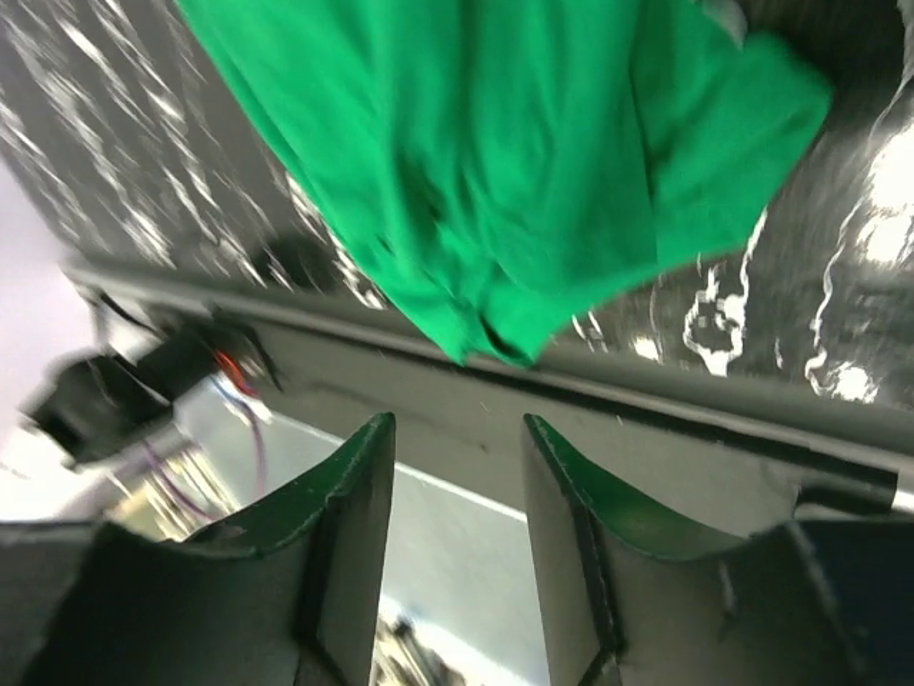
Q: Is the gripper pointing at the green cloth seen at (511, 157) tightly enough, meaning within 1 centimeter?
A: No
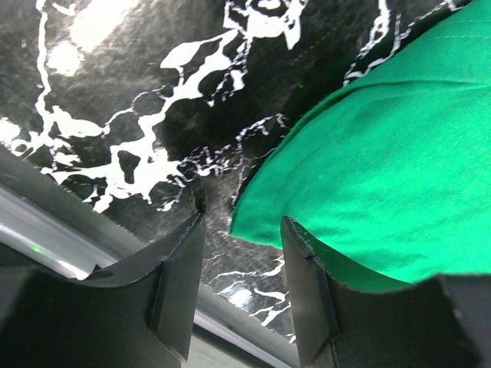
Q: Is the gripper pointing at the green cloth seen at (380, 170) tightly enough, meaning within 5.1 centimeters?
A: No
